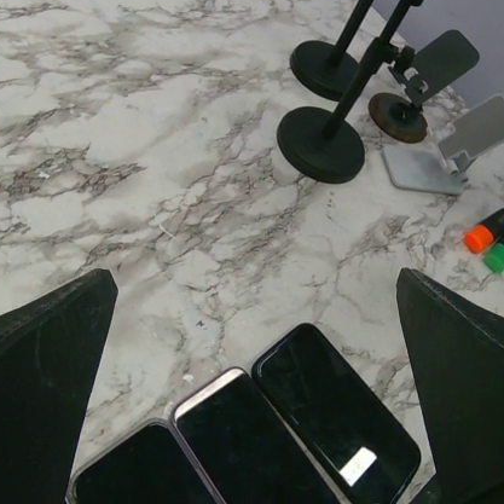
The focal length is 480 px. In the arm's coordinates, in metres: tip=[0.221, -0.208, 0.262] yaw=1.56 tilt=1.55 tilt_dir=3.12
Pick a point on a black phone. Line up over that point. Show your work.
Black phone: at (148, 468)
Going straight down, the gripper lands at: (146, 449)
Gap right in the image ~ 0.003 m
Gap up in the image ~ -0.011 m
Image right, in the arm's axes = (cos(yaw), sin(yaw)) = (cos(1.56), sin(1.56)) = (0.011, 1.000)
Image up, in the arm's axes = (-sin(yaw), cos(yaw)) = (-1.000, 0.011)
Move = gap right * image right + gap up * image up = 0.003 * (0.011, 1.000) + (-0.011) * (-1.000, 0.011) = (0.011, 0.003) m
Goal = tip + move = (0.221, -0.208) + (0.011, 0.003) = (0.232, -0.205) m
Distance to move = sqrt(0.011**2 + 0.003**2) = 0.011 m
Lined up before moving (within 0.02 m)? 0.011 < 0.02, so yes
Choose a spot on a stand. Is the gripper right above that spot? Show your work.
Stand: at (319, 144)
Going straight down, the gripper lands at: (146, 449)
Gap right in the image ~ 0.142 m
Gap up in the image ~ 0.342 m
Image right, in the arm's axes = (cos(yaw), sin(yaw)) = (cos(1.56), sin(1.56)) = (0.011, 1.000)
Image up, in the arm's axes = (-sin(yaw), cos(yaw)) = (-1.000, 0.011)
Move = gap right * image right + gap up * image up = 0.142 * (0.011, 1.000) + 0.342 * (-1.000, 0.011) = (-0.340, 0.146) m
Goal = tip + move = (0.221, -0.208) + (-0.340, 0.146) = (-0.119, -0.062) m
Distance to move = sqrt((-0.340)**2 + 0.146**2) = 0.370 m
Lined up (within 0.02 m)? 0.370 >= 0.02, so no
